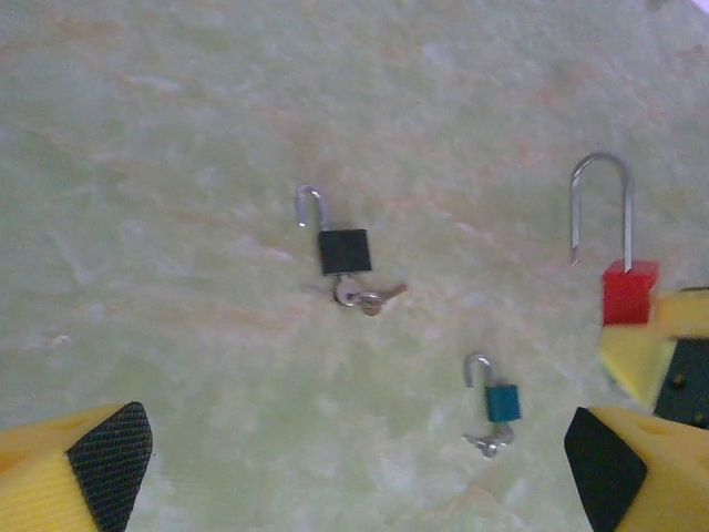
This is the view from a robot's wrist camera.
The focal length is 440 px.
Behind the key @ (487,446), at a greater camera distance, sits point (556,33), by 13cm.
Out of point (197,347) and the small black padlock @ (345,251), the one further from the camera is the small black padlock @ (345,251).
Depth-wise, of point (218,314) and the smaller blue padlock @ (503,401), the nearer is point (218,314).
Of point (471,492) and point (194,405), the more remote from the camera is point (471,492).
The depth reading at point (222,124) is 27cm.
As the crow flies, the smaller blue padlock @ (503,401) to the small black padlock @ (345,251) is 16cm.
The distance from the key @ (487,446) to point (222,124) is 28cm.
